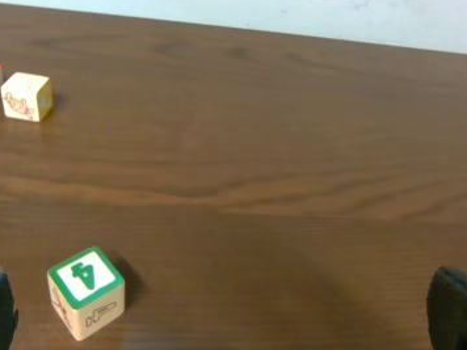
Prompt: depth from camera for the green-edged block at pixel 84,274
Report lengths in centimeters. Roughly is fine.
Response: 22 centimeters.

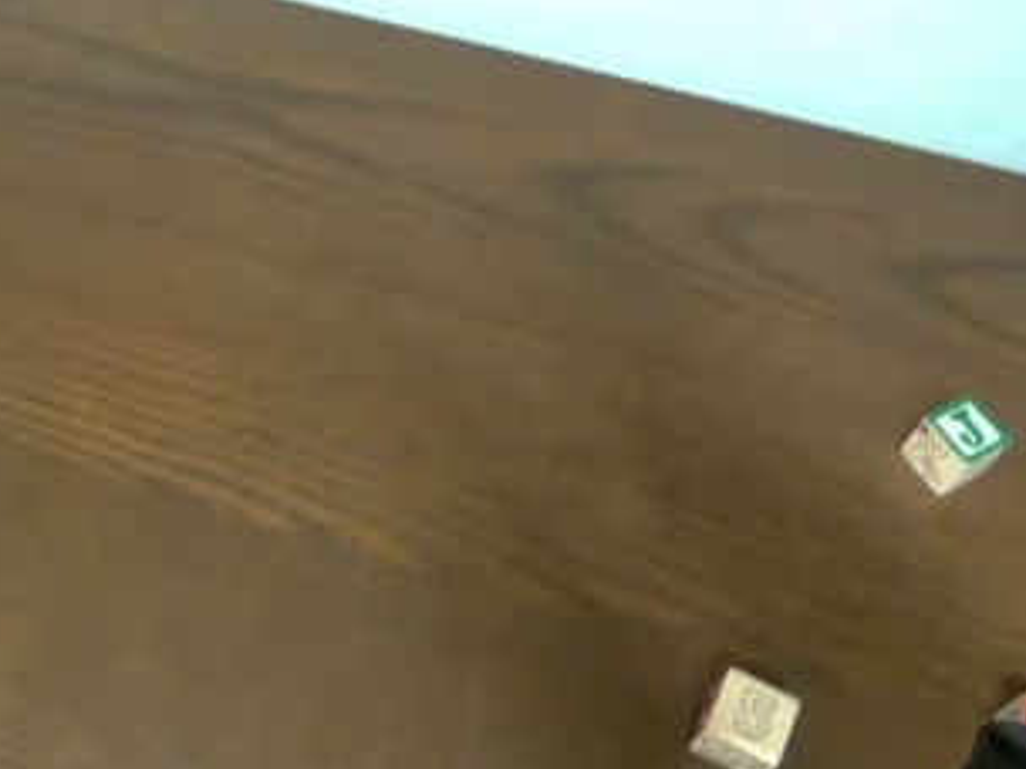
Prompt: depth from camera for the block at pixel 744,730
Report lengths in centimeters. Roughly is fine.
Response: 42 centimeters.

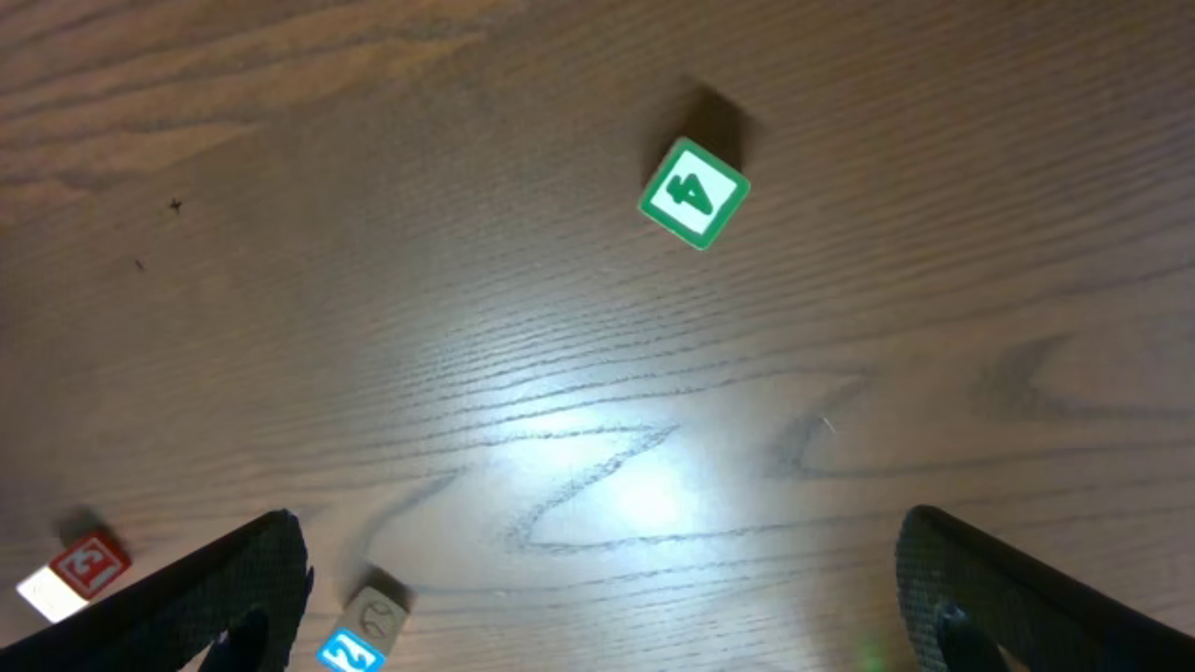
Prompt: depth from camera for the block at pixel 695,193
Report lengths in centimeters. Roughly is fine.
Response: 21 centimeters.

